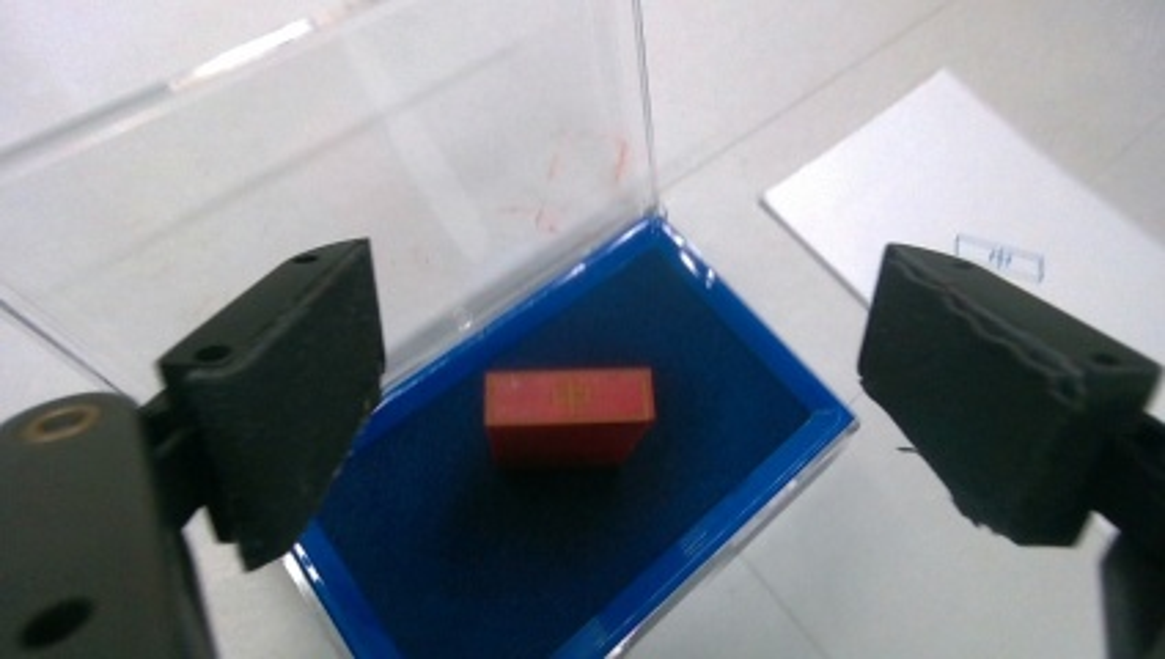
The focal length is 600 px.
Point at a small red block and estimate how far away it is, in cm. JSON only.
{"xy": [570, 413], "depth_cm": 11.3}
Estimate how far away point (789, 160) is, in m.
0.21
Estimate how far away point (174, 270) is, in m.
0.18
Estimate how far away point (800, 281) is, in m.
0.19
